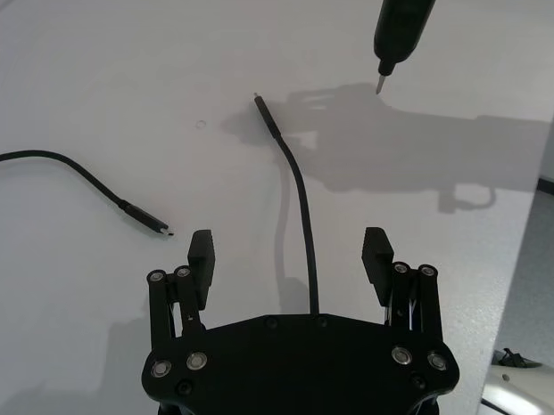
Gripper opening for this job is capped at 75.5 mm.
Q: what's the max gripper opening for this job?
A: It's capped at 75.5 mm.
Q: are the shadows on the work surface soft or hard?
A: Soft
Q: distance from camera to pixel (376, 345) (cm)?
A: 10.5 cm
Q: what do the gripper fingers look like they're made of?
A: Black plastic or coated metal
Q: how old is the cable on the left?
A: Can't tell the cable's age from a photo.
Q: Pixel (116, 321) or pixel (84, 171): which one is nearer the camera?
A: pixel (116, 321)
